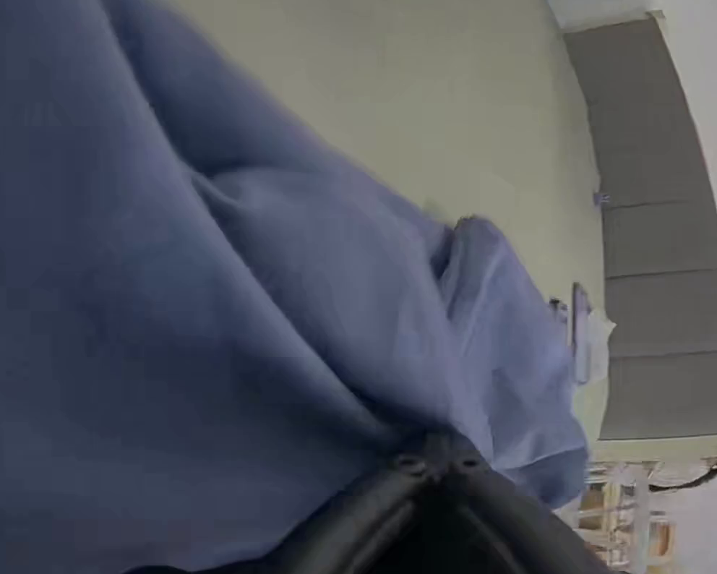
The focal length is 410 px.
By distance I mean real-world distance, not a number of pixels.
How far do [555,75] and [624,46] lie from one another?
0.485 metres

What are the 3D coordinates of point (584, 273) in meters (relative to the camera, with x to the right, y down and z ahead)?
(0.379, -0.020, 0.620)

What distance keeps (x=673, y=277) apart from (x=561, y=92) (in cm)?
42.7

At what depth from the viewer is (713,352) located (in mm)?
559

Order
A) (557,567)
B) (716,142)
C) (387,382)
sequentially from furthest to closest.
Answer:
1. (716,142)
2. (387,382)
3. (557,567)

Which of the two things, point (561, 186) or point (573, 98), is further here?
point (573, 98)

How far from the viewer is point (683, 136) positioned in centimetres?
68.1

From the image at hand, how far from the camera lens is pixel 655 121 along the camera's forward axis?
72.7cm

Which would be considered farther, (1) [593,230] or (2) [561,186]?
(1) [593,230]

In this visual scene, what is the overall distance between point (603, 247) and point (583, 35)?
0.679 meters

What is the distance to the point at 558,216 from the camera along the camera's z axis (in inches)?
19.58

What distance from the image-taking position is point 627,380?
0.645 meters

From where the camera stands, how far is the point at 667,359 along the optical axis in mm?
609

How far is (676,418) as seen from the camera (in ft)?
1.885

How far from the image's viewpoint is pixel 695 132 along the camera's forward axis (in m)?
0.668

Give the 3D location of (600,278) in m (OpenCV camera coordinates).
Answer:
(0.461, -0.013, 0.691)

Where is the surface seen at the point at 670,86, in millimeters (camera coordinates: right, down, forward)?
(749, -504, 725)

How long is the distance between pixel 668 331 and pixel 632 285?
0.119 metres

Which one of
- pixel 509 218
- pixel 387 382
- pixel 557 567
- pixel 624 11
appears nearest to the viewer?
pixel 557 567

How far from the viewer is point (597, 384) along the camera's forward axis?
0.631 m

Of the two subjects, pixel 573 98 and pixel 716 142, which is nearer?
pixel 573 98

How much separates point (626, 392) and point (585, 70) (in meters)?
0.819

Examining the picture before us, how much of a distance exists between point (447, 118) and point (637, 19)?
1.147 m
